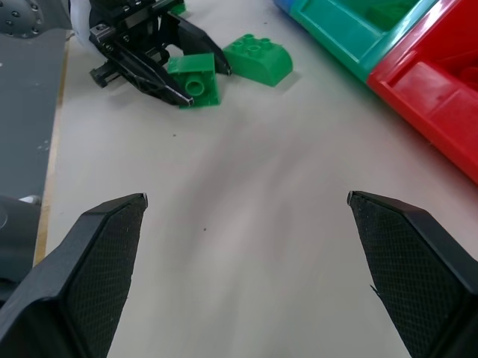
- the green block at pixel (258,60) width: 3.4 cm.
- length estimate for the green block at pixel (258,60): 5.6 cm.
- depth at the green block at pixel (258,60): 22.2 cm.
